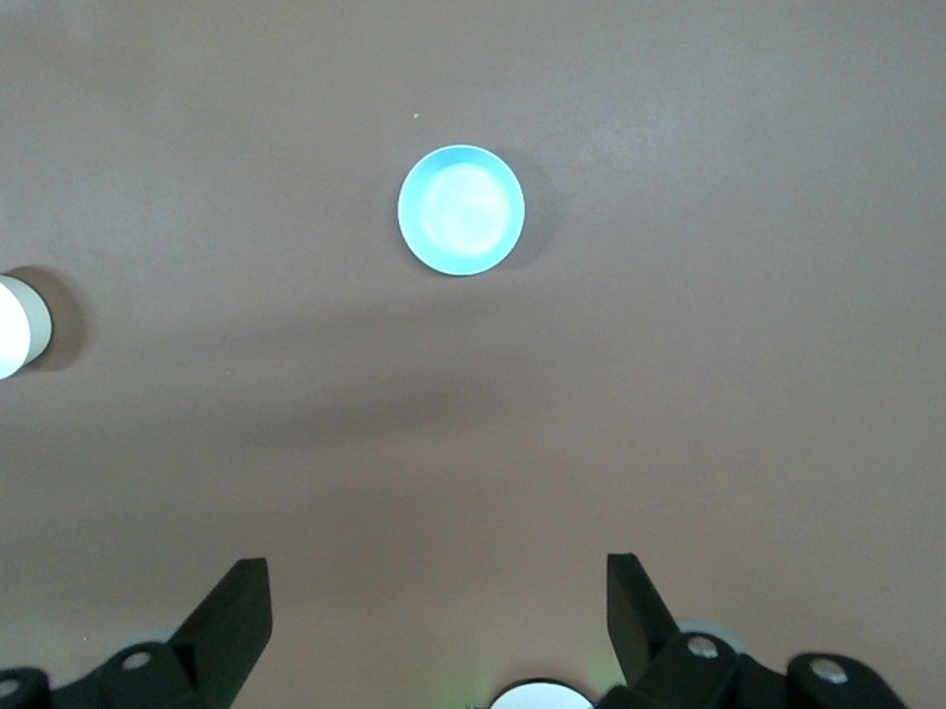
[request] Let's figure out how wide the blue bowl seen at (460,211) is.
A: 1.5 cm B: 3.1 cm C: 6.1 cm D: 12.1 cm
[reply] D
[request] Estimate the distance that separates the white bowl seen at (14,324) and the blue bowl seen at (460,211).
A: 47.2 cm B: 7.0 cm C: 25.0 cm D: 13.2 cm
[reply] A
